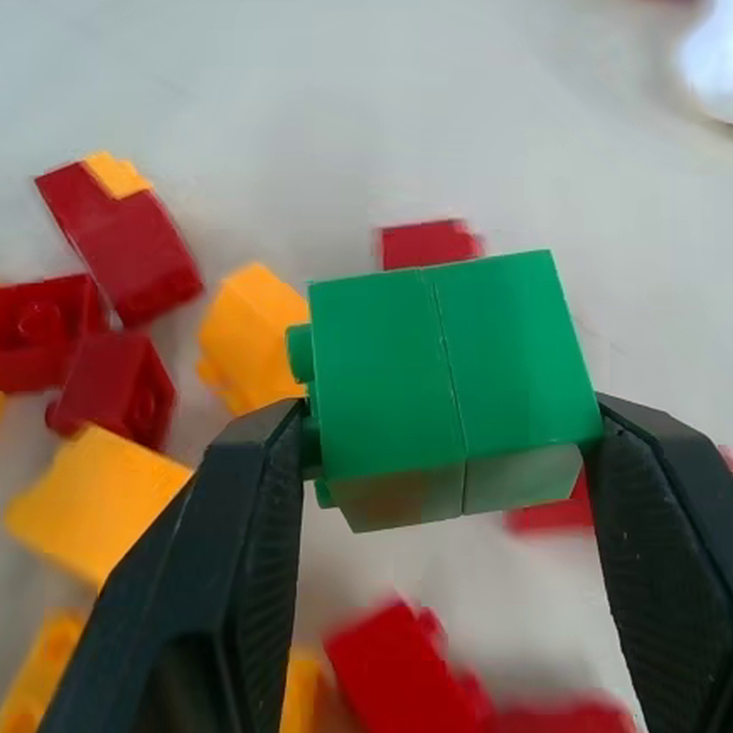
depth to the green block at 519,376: 0.095 meters
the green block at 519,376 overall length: 0.040 meters
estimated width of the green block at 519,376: 0.019 meters
